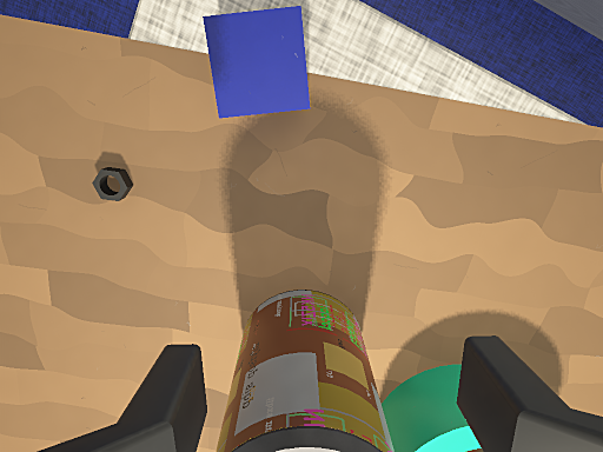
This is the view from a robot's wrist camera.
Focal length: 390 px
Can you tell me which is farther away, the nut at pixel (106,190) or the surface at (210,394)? surface at (210,394)
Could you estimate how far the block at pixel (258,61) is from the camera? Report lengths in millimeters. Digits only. 158
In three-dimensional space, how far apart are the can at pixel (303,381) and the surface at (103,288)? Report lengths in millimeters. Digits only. 145
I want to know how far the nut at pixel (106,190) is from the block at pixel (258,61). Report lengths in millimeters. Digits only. 112
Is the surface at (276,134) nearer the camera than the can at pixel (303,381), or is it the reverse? can at pixel (303,381)
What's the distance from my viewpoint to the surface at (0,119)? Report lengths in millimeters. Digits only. 201
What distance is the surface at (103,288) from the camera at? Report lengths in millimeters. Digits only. 232
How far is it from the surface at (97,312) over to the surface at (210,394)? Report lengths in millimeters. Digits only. 90
